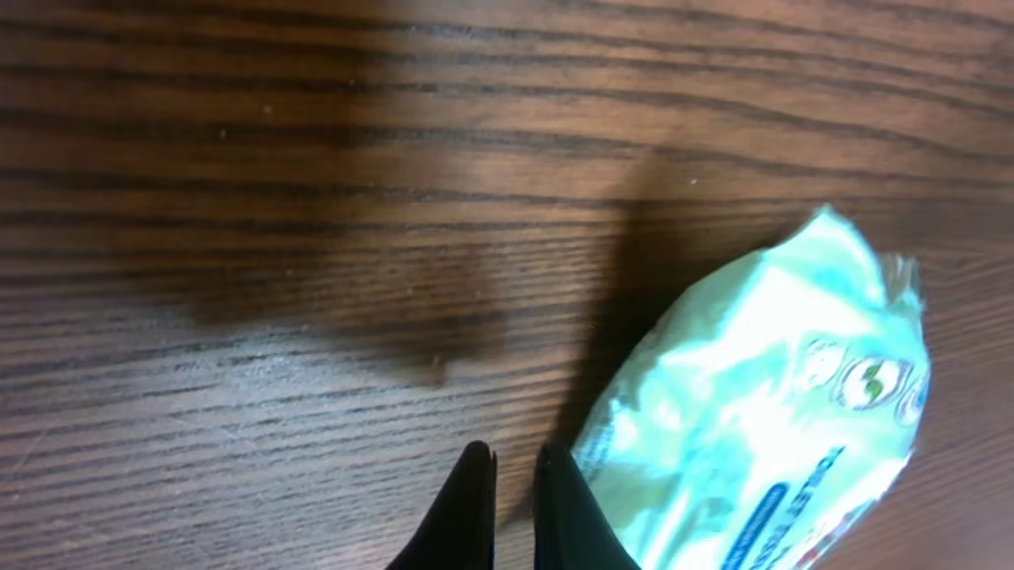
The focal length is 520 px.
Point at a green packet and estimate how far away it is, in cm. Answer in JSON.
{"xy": [740, 450], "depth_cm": 10.5}
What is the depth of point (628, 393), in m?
0.11
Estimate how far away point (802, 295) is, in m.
0.10
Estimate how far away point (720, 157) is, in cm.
10.2
